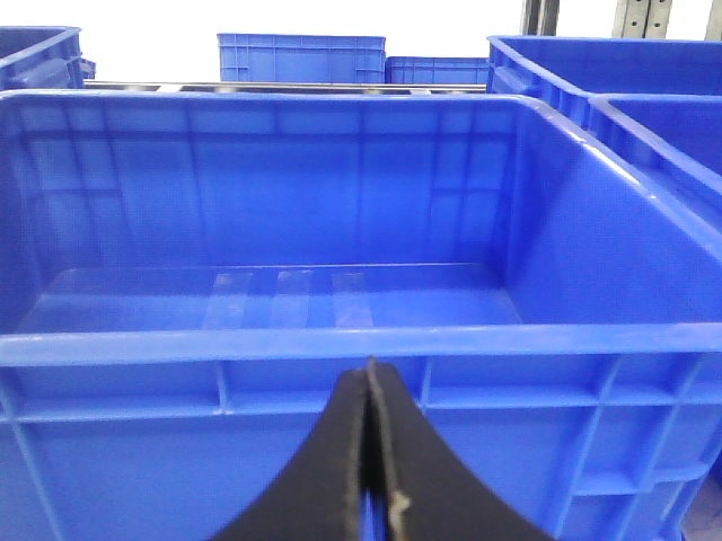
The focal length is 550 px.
How far in front of the end effector tip, along its axis, is the box at (340, 342)?
Options: 0.030 m | 0.066 m
0.066 m
Relative to the gripper, how far over to the left or right is the box at (340, 342)?
0.009 m to the left
